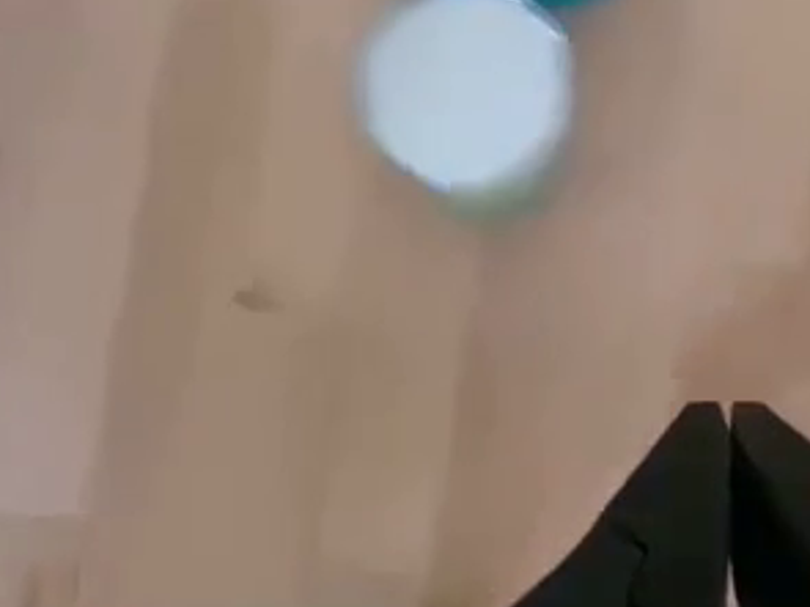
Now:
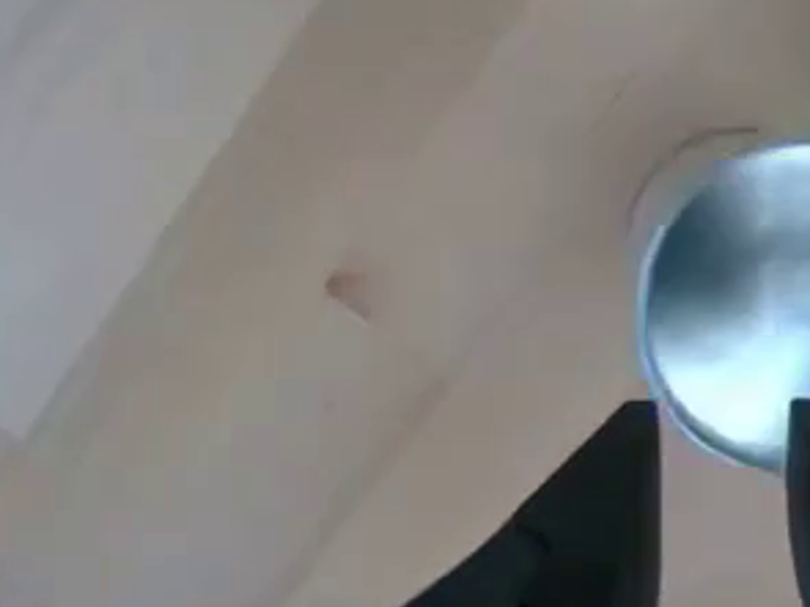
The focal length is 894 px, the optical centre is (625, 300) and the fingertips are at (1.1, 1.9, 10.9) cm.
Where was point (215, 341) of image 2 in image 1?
[182, 378]
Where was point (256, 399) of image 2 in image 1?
[228, 405]
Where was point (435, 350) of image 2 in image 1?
[330, 310]
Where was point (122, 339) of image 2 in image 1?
[119, 409]
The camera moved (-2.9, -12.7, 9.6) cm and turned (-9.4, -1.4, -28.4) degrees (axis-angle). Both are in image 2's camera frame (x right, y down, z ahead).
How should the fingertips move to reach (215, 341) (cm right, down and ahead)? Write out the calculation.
Same point in image 1: (182, 378)
Lens distortion: small
With the camera's turn undone = (182, 378) rotated by (9.4, 1.4, 28.4) degrees = (252, 20)
Parallax in y = 20 - 341 = -321 px
Pixels from centre = 20 - 300 = -280 px
Depth = (focal length * move down - pixels from centre * move ahead) / parallax = (894 * (-12.7) - (-280) * 9.6) / (-321) = (-11353.8 - (-2688)) / (-321) = -8665.8 / (-321) = 27.0 cm
Right of the camera = (x - centre x) * depth / focal length = (215 - 625) * 27.0 / 894 = -12.4 cm
Down from the camera = (y - centre y) * depth / focal length = (341 - 300) * 27.0 / 894 = 1.2 cm
Offset = (right, down, depth) - fingertips = (-12.4, 1.2, 27.0) - (1.1, 1.9, 10.9) = (-13.5, -0.7, 16.1) cm
Would the fingertips close on that exact spot? no
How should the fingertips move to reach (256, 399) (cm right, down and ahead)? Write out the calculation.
Same point in image 1: (228, 405)
Lens distortion: small
With the camera's turn undone = (228, 405) rotated by (9.4, 1.4, 28.4) degrees = (282, 67)
Parallax in y = 67 - 399 = -332 px
Pixels from centre = 67 - 300 = -233 px
Depth = (focal length * move down - pixels from centre * move ahead) / parallax = (894 * (-12.7) - (-233) * 9.6) / (-332) = (-11353.8 - (-2236.8)) / (-332) = -9117 / (-332) = 27.5 cm
Right of the camera = (x - centre x) * depth / focal length = (256 - 625) * 27.5 / 894 = -11.4 cm
Down from the camera = (y - centre y) * depth / focal length = (399 - 300) * 27.5 / 894 = 3.0 cm
Offset = (right, down, depth) - fingertips = (-11.4, 3.0, 27.5) - (1.1, 1.9, 10.9) = (-12.5, 1.1, 16.6) cm
Would the fingertips close on that exact spot? no
